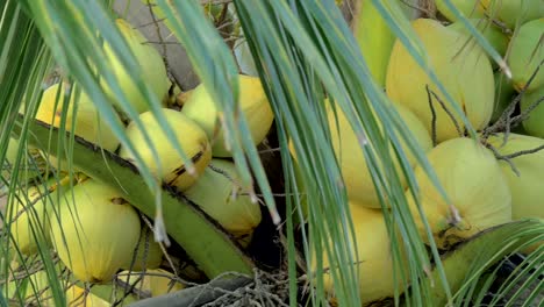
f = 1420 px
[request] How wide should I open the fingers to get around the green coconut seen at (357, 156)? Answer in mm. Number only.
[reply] 193
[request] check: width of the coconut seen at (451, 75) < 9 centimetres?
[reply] No.
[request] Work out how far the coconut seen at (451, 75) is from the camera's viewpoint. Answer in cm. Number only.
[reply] 271.8
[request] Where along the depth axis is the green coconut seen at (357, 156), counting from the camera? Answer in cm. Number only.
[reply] 254.6
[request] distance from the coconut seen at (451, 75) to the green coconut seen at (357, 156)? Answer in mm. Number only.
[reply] 300
